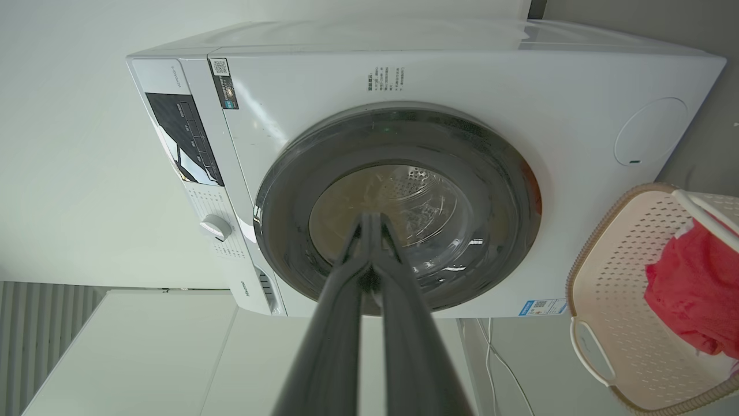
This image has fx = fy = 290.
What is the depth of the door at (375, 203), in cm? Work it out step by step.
Physical size ≈ 45.1 cm
Opposite edges: (257, 193), (540, 217)
Size in pixels = √((540 − 257)² + (217 − 193)²) = 284 px
Depth = focal length × physical size ÷ size in pixels = 290 × 45.1 ÷ 284 = 46.1 cm
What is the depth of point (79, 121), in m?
0.957
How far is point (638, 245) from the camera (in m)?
0.460
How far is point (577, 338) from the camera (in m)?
0.485
